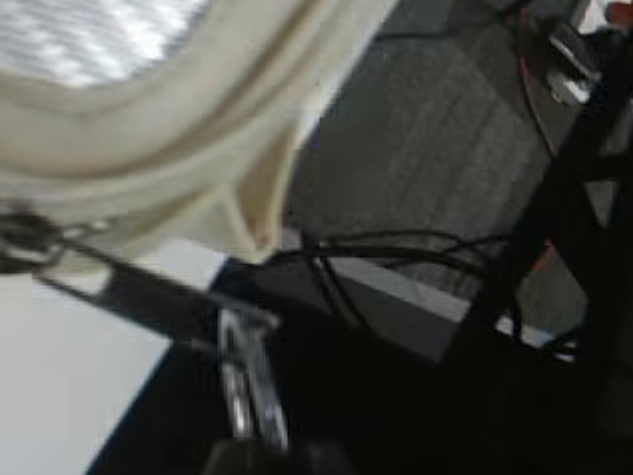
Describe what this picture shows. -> A blurry, tilted close-up shows a cream-coloured object with a curved rim and a shiny ridged area, with a white surface, a metal part and a grey floor with dark cables around it.
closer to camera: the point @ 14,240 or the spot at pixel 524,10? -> The point @ 14,240
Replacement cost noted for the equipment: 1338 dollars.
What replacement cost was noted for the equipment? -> 1338 dollars
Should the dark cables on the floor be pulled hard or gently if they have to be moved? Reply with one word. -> Gently
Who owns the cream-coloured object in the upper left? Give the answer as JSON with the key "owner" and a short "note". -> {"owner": null, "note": "The photo does not show who owns it."}
